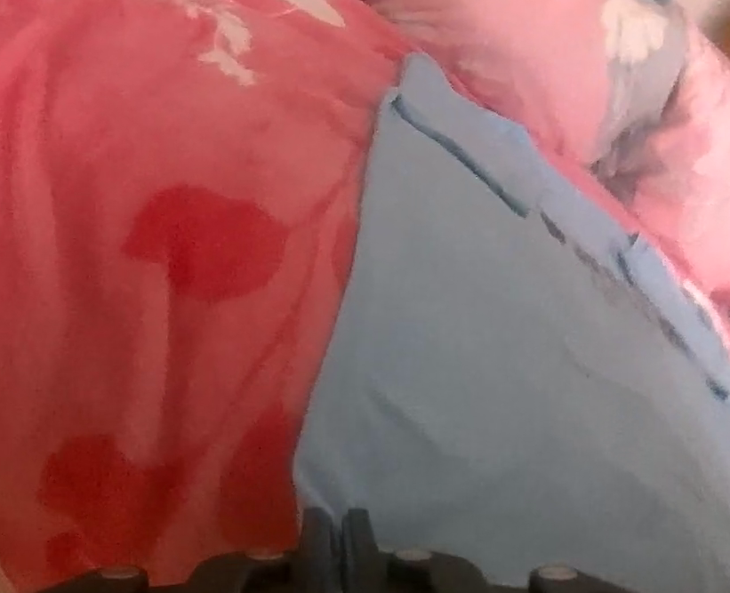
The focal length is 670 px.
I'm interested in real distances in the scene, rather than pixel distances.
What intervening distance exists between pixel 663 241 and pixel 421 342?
69.5 centimetres

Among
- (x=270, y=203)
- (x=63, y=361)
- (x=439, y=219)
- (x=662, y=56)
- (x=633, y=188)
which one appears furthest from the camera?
(x=633, y=188)

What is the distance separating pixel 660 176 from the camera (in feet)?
2.483

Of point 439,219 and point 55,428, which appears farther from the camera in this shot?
point 439,219

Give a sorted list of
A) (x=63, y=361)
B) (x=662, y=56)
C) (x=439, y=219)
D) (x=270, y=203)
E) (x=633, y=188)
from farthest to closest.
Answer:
(x=633, y=188) → (x=662, y=56) → (x=439, y=219) → (x=270, y=203) → (x=63, y=361)

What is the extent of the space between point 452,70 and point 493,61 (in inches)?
1.74

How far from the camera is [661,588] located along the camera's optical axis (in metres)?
0.219

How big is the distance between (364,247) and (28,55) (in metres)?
0.131

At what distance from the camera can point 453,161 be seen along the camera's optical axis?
0.400m

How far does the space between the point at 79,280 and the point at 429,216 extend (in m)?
0.171

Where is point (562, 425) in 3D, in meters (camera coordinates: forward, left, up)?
(0.243, -0.076, -0.048)

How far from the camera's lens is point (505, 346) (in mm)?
256

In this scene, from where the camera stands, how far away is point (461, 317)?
0.809 feet

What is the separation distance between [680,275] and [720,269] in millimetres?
65

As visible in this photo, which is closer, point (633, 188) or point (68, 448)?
point (68, 448)

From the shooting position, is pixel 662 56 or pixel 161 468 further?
pixel 662 56

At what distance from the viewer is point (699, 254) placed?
0.788m

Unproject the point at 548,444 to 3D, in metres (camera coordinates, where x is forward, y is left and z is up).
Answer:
(0.227, -0.066, -0.052)

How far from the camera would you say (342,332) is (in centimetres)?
19.8

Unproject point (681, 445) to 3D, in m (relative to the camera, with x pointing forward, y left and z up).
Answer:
(0.317, -0.169, -0.075)

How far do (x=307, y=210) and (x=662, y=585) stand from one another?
7.65 inches

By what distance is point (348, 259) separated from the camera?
22.5 cm

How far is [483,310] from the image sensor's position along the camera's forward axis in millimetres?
264
